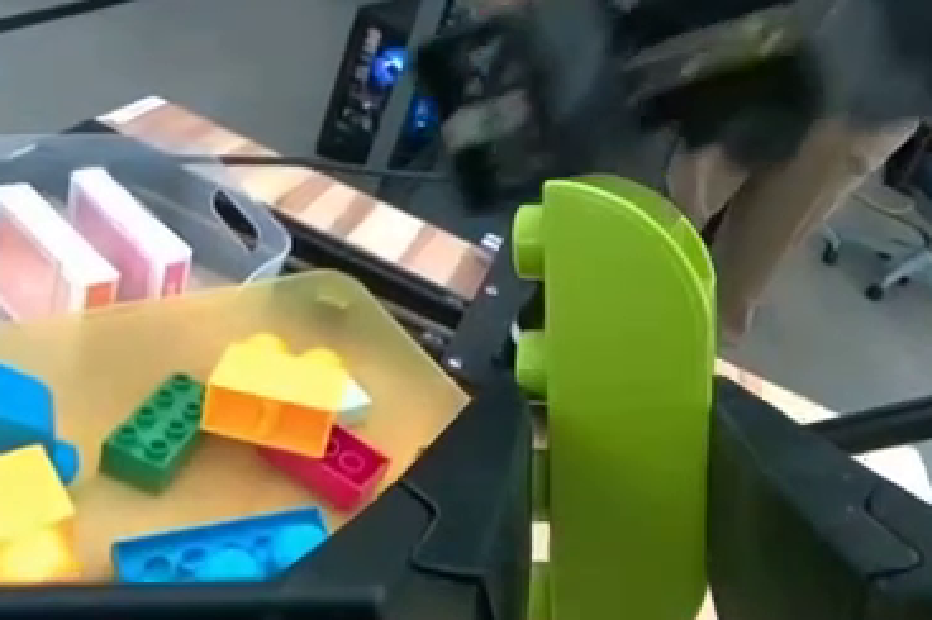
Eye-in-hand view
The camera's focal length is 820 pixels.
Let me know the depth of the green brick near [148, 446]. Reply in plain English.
The distance from the camera to the green brick near [148, 446] is 0.395 m.
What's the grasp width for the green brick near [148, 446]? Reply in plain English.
To fit around the green brick near [148, 446], the fingers should spread 0.035 m.
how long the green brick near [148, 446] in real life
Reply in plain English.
The actual length of the green brick near [148, 446] is close to 0.062 m.
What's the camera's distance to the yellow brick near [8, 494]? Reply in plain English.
The camera is separated from the yellow brick near [8, 494] by 0.302 m.
